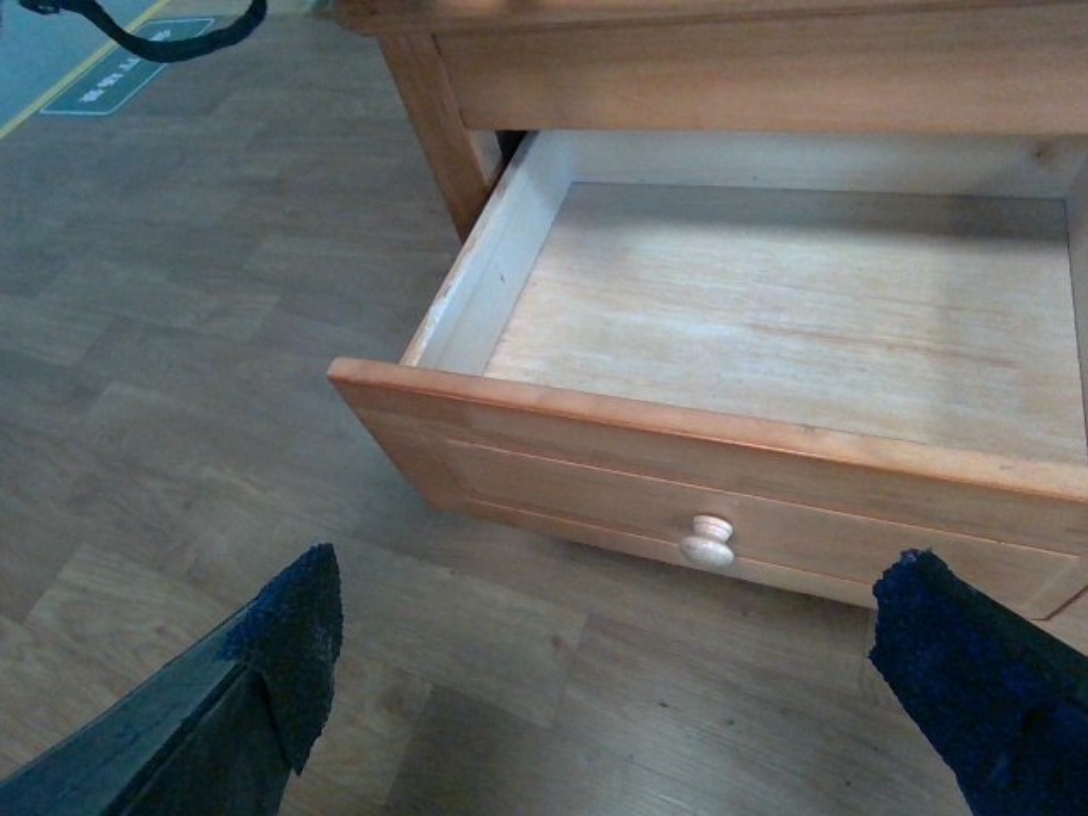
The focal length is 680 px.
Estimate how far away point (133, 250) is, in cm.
120.2
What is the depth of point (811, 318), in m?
0.417
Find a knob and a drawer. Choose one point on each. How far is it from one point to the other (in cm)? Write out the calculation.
Knob: pixel (704, 548), depth ≈ 30.5 cm
Drawer: pixel (803, 332), depth ≈ 41.3 cm
Difference across the image ≈ 14.1 cm
Depth difference = 41.3 - 30.5 = 10.8 cm
Total distance = √(difference across the image² + depth difference²) = √(14.1² + 10.8²) = 17.8 cm
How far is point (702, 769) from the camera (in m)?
0.559
